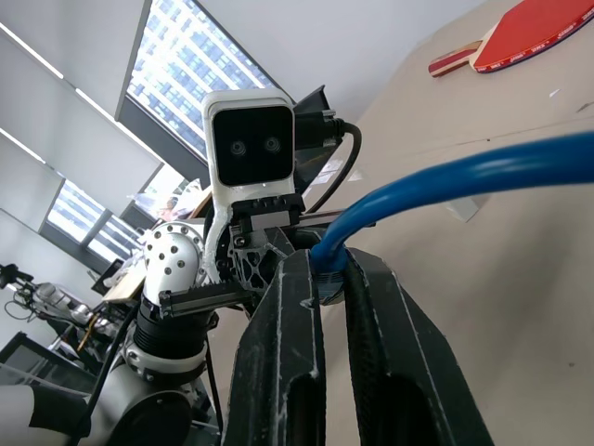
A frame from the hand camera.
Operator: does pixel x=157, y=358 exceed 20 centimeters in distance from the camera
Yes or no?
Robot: yes
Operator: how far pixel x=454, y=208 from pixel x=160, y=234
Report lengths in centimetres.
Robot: 23.8
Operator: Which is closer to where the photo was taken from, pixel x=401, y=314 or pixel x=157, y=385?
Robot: pixel x=401, y=314
